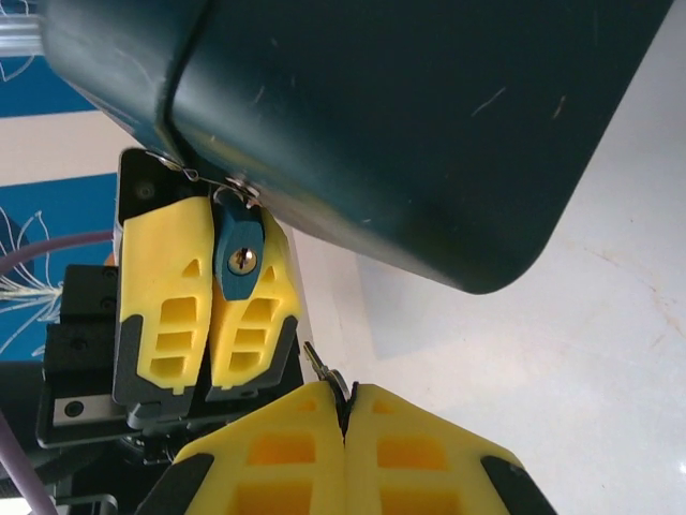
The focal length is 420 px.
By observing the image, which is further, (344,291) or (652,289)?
(344,291)

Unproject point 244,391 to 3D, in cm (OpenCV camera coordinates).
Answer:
(-3.6, 5.1, 15.8)

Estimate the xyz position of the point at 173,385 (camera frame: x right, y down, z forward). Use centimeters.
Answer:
(-5.6, 4.4, 14.0)

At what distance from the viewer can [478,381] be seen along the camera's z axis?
0.223m

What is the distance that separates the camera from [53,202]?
0.668m

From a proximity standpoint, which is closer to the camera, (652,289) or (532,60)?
(532,60)

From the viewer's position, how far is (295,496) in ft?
0.192

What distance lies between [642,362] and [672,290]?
26mm

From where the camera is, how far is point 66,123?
0.682m

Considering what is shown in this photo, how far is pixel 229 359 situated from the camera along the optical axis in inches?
5.70

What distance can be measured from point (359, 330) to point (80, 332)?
289mm

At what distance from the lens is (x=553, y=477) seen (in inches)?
7.00

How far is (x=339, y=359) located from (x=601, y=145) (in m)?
0.445

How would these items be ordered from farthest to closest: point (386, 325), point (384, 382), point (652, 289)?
point (384, 382) → point (386, 325) → point (652, 289)

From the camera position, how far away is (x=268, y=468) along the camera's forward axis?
60 mm

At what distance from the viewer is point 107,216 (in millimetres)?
688

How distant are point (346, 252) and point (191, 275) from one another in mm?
305

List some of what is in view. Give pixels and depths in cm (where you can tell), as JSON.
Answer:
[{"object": "dark box", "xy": [407, 118], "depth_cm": 6.1}, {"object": "key", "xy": [325, 368]}, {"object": "clasp", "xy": [244, 191]}, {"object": "padlock", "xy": [237, 255], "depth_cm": 11.7}]
